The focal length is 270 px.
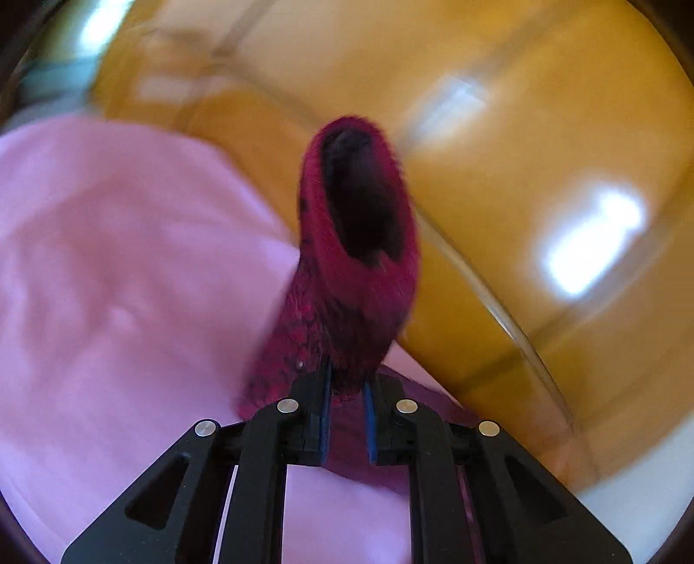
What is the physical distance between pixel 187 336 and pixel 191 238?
11.3cm

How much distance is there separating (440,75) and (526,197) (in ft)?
0.644

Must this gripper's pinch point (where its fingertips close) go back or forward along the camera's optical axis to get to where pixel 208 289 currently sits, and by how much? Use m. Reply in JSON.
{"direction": "forward", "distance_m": 0.091}

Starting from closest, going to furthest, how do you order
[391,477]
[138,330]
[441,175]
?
[138,330]
[391,477]
[441,175]

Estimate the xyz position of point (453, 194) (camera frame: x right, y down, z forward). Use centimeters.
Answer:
(14.0, -12.7, 31.7)

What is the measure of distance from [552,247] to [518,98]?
21.0cm

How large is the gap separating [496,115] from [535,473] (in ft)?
1.218

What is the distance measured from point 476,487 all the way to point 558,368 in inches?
17.42

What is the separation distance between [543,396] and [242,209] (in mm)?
586

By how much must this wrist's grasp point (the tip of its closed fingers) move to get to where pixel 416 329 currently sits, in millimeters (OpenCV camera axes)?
(111, 28, 287)

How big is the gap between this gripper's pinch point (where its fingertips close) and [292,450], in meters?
0.071

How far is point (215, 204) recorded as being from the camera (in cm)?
29.6

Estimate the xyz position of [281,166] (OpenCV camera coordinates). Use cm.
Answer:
(-10.0, -18.8, 36.6)

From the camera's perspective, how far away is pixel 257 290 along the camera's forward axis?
0.263m

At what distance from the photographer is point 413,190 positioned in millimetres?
334

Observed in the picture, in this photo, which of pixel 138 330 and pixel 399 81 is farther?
pixel 399 81

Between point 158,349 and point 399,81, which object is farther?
point 399,81

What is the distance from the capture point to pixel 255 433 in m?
0.061

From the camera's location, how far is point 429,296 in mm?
389

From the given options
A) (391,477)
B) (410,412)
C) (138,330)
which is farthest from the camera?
(391,477)

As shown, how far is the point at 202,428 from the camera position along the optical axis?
0.199ft

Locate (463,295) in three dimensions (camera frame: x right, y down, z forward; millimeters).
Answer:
(170, 6, 366)

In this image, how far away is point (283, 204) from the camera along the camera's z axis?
1.276 feet

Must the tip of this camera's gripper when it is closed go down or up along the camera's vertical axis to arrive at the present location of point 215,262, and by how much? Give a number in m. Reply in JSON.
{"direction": "up", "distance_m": 0.064}

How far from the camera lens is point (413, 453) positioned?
5.8cm

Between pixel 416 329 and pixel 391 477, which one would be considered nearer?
pixel 391 477

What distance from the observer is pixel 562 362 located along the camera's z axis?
1.086 feet
